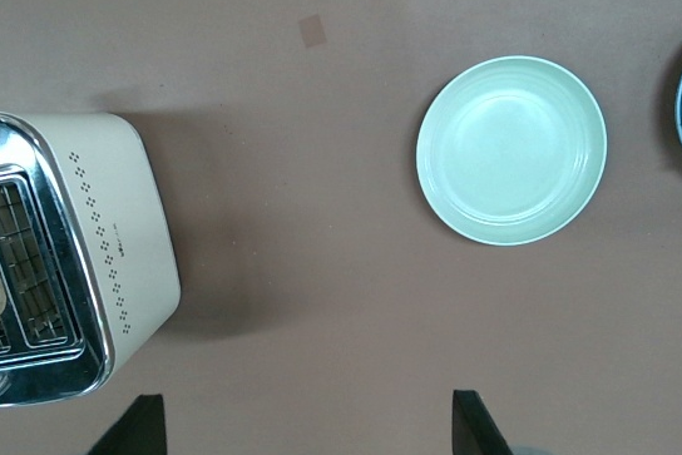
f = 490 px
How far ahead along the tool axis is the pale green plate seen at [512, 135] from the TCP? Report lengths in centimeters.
About 37.0 cm.

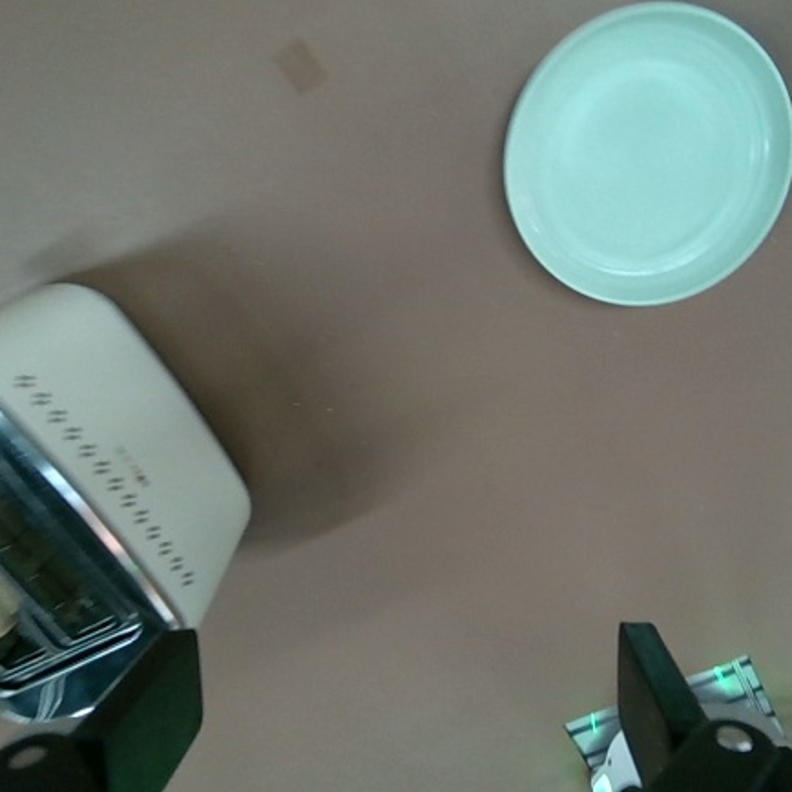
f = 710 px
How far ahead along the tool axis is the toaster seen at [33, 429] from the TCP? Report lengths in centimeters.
About 22.9 cm.

